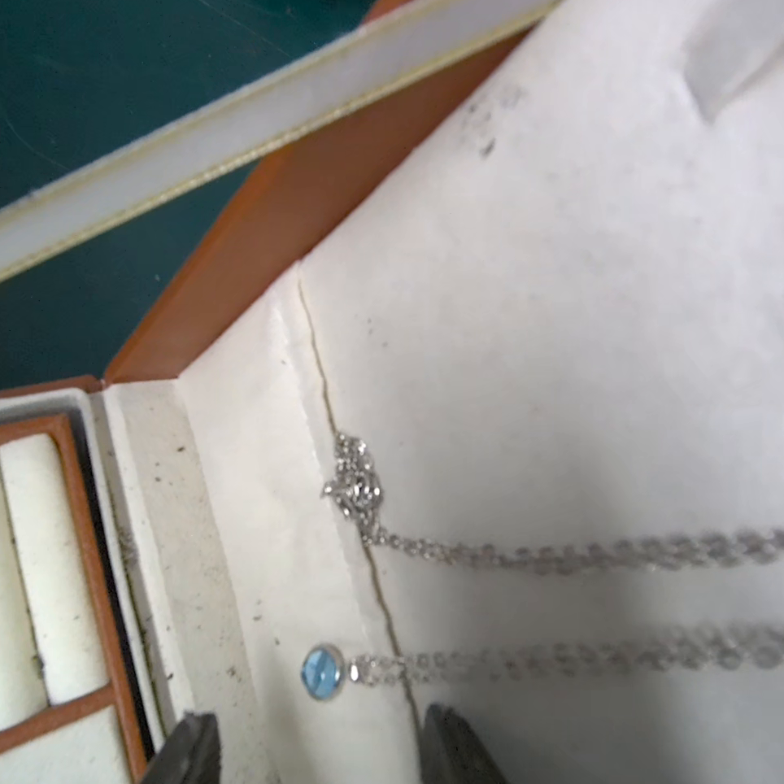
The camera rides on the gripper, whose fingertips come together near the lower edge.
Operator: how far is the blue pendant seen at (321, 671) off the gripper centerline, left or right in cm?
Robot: 0.1 cm to the right
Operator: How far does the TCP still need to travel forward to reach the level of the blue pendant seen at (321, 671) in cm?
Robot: 1.9 cm
